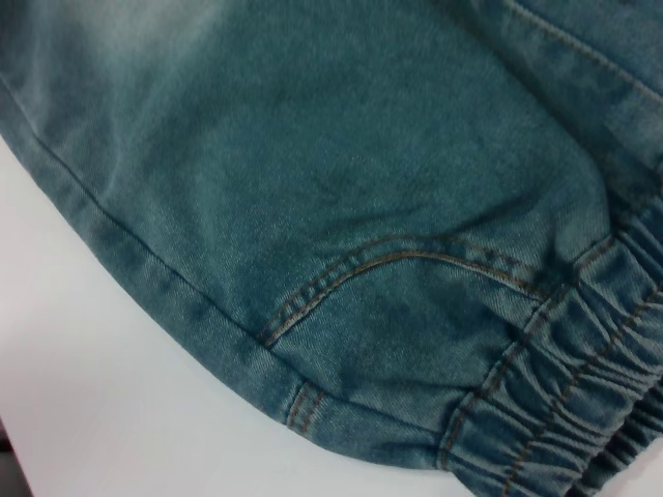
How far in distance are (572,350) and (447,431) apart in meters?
0.054

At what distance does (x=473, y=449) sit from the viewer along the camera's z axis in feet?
0.753

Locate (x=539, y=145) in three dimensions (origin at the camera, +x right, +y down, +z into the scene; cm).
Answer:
(7.9, -4.1, 24.7)

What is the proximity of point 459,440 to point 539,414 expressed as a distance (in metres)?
0.030

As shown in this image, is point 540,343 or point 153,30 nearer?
point 540,343

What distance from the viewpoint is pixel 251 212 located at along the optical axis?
0.283 meters

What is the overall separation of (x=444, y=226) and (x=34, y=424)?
214mm

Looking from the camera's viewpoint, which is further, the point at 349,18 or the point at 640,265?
the point at 349,18

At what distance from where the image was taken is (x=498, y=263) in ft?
0.797

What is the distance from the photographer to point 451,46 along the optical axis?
266mm

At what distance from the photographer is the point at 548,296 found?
23.5cm

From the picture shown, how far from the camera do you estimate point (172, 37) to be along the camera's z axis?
32.1 centimetres

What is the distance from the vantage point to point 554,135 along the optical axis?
24.6 cm

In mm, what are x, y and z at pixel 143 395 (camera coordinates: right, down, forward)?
(-88, 66, 285)

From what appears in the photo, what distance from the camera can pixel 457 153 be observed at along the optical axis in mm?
258

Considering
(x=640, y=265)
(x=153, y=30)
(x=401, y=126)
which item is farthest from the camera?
(x=153, y=30)

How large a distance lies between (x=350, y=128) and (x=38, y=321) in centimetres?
18.1
